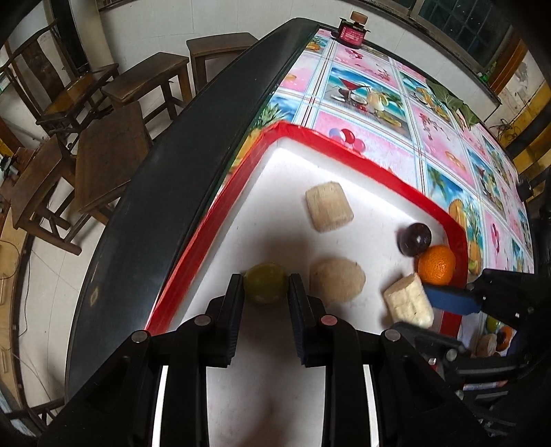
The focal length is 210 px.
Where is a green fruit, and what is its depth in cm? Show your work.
Position in the image: (267, 281)
Edge pixels: (243, 283), (288, 283)
Size in pixels = 288 - 243 = 45 px
Actual size ≈ 2.4 cm
Depth = focal length × actual size / size in pixels = 210 × 2.4 / 45 = 11.2 cm
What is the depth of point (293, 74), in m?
0.22
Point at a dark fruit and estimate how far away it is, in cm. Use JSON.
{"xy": [416, 238], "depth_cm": 12.9}
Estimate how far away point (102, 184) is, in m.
0.44
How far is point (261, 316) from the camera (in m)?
0.12
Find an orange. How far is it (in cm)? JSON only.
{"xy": [437, 263], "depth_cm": 11.9}
